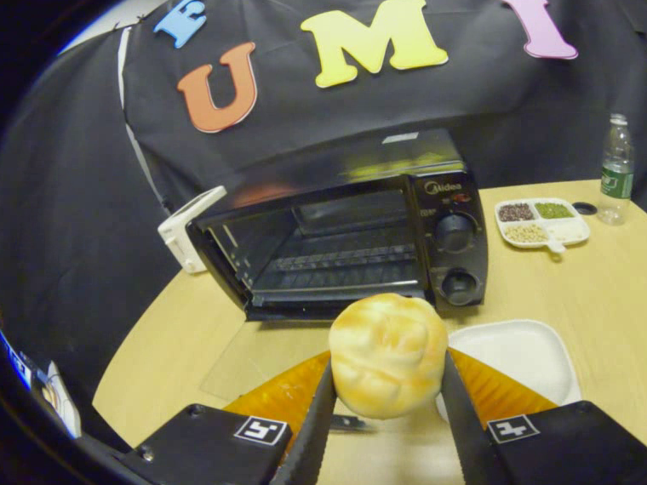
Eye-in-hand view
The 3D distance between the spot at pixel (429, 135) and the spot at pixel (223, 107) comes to 68 centimetres.
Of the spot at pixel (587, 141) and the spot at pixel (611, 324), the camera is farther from the spot at pixel (587, 141).
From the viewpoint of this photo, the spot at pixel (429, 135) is 35 centimetres away.
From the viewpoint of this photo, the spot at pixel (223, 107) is 72 centimetres away.
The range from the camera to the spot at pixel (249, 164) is 81 centimetres.
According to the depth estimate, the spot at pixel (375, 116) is 64 centimetres from the camera.
